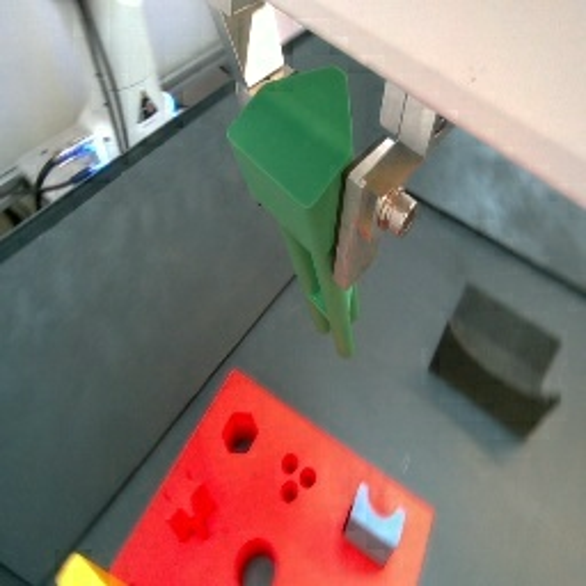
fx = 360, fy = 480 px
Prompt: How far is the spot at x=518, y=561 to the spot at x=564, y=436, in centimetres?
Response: 13.5 centimeters

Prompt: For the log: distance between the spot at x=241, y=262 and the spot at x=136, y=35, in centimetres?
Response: 29.1 centimeters

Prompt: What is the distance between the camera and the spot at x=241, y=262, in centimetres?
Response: 48.3 centimeters

